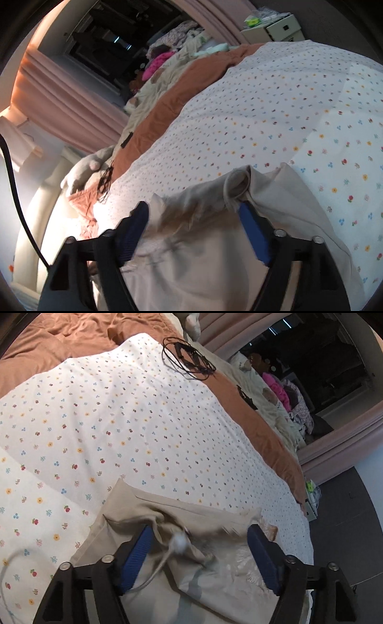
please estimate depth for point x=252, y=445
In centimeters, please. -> 60.1
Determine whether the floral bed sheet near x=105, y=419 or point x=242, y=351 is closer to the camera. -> floral bed sheet near x=105, y=419
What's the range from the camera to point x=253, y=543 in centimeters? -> 9.3
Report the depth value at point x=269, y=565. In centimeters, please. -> 6.6
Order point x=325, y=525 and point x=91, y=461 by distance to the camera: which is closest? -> point x=91, y=461
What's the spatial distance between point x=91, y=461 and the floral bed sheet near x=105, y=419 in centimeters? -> 8.7
